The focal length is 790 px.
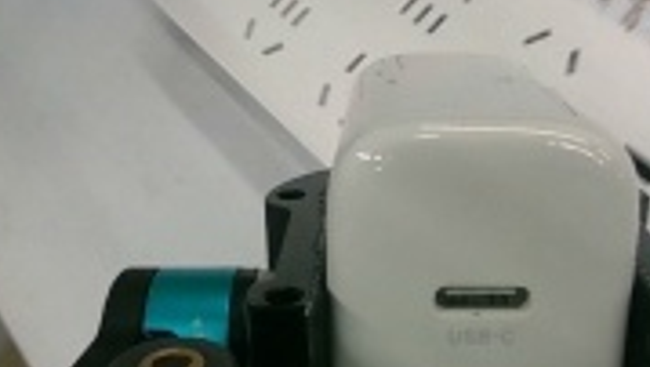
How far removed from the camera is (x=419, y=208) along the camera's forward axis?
0.077m

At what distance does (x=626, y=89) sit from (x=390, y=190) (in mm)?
156

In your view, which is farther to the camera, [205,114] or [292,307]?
[205,114]

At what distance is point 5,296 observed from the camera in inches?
12.49

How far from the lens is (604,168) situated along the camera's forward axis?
7.4 cm

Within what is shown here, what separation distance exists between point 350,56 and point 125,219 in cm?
11.3

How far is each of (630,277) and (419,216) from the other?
2.3cm

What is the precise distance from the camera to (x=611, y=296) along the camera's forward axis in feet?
0.256

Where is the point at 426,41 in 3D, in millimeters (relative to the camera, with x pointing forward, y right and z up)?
(241, 32, 43)

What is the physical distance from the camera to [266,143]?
0.947ft

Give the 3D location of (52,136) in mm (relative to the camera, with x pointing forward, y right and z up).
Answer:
(336, -113, 20)

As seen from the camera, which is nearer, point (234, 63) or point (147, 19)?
point (234, 63)

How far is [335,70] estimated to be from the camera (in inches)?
9.92

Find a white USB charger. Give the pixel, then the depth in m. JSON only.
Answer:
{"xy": [481, 354], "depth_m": 0.080}

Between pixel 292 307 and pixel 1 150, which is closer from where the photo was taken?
pixel 292 307

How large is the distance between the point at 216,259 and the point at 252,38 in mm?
78

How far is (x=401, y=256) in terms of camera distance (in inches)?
3.08

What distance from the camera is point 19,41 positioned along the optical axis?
36.4 cm
